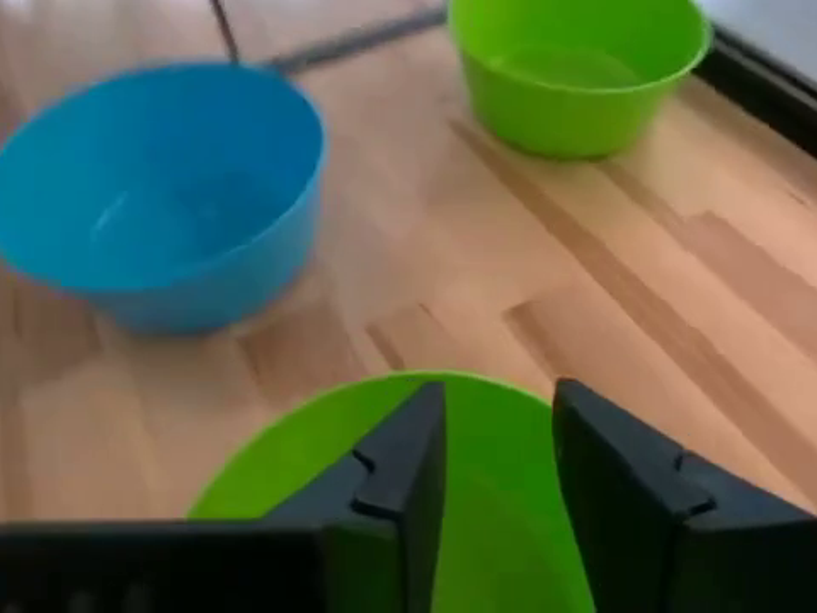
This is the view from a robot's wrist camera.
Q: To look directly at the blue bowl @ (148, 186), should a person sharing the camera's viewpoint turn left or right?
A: left
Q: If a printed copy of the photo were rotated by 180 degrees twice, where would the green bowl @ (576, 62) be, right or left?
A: right
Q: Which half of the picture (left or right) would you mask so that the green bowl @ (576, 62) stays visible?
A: left
